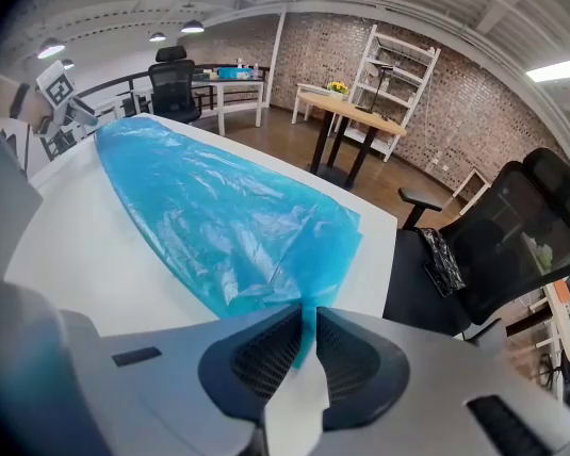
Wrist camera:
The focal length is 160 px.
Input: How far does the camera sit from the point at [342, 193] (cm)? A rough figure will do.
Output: 21 cm
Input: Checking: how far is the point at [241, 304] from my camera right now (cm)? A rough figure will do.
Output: 12 cm
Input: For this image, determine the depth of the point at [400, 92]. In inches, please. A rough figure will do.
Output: 73 in
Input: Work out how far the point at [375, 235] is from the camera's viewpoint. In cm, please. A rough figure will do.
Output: 16 cm
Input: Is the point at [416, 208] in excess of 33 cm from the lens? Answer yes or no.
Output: yes
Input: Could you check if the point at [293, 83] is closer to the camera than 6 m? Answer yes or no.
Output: yes
